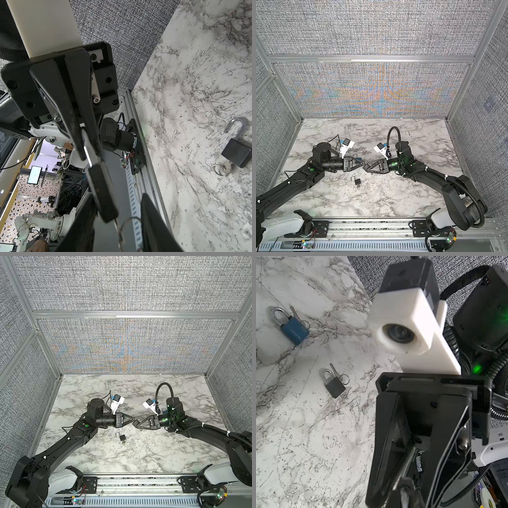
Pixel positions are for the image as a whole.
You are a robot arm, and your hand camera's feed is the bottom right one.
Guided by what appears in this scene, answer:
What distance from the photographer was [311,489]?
11.48 inches

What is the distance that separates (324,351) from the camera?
1.356 ft

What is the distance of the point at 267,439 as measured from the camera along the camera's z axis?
0.902ft

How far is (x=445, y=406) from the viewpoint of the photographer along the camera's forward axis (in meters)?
0.141

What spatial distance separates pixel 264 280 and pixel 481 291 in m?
0.355

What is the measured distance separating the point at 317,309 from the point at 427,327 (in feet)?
1.254

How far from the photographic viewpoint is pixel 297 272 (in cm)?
43.9

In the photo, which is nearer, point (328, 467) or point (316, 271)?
point (328, 467)

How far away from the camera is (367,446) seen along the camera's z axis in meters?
0.403

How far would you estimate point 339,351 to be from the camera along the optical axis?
0.448 metres

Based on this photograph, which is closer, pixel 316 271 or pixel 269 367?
pixel 269 367

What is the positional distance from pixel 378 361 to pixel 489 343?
382 millimetres

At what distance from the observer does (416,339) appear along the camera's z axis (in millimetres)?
116

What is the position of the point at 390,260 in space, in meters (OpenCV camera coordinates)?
(0.032, -0.363, 0.659)

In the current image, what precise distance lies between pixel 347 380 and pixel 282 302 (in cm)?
17.2

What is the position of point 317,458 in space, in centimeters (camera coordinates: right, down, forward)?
(-9.4, 10.9, 31.5)

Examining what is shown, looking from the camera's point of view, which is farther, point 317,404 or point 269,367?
point 317,404
